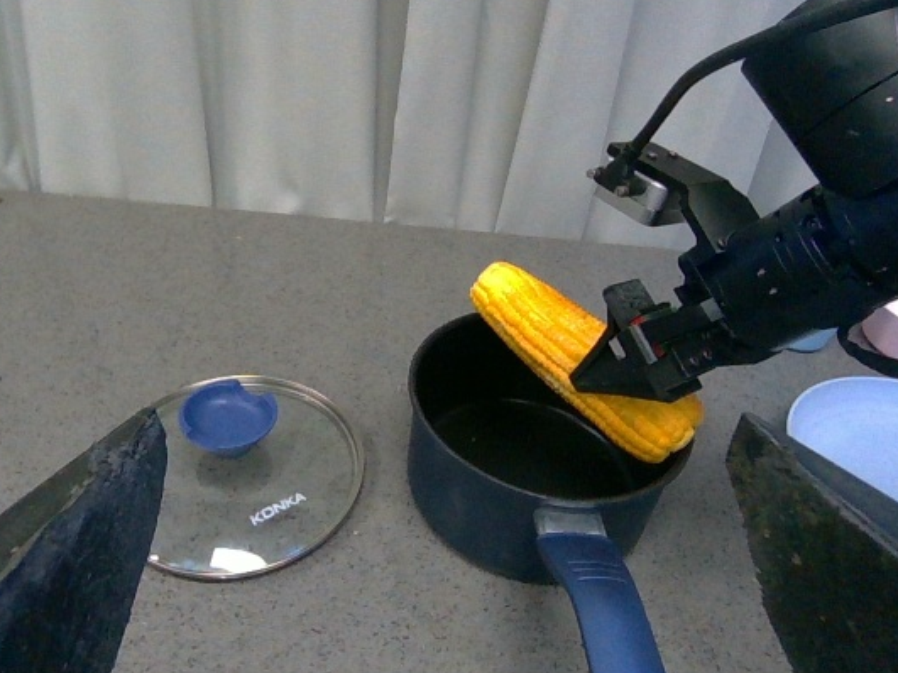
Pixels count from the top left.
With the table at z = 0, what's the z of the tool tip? 0.271 m
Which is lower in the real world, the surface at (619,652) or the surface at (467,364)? The surface at (467,364)
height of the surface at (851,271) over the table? 0.220 m
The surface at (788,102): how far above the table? 0.276 m
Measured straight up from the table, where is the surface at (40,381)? 0.000 m
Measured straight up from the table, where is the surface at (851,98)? 0.282 m
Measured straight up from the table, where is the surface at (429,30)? 0.212 m
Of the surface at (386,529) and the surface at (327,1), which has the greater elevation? The surface at (327,1)
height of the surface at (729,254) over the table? 0.207 m
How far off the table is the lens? 0.343 m
